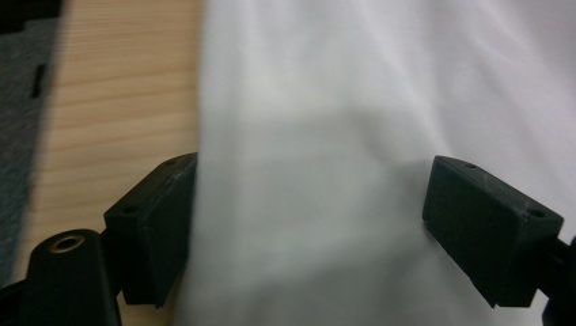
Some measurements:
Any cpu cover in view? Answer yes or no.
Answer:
No.
